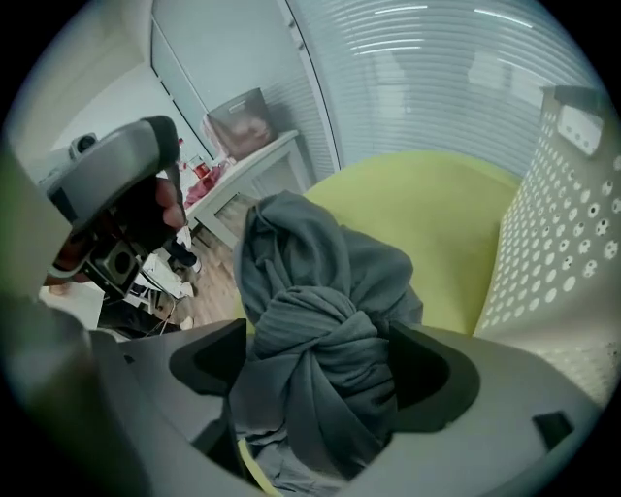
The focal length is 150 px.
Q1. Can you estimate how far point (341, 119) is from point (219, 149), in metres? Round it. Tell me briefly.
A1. Point (219, 149) and point (341, 119) are 0.50 m apart.

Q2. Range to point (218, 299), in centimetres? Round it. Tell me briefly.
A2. The range from the camera to point (218, 299) is 124 cm.

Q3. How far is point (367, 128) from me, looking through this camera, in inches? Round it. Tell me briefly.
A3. The distance from the camera to point (367, 128) is 17 in.

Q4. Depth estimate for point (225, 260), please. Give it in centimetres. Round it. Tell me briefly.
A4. From the lens, point (225, 260) is about 150 cm away.

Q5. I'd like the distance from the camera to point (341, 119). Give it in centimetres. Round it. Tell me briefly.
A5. Relative to the camera, point (341, 119) sits at a depth of 46 cm.

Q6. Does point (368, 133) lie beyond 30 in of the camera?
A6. no

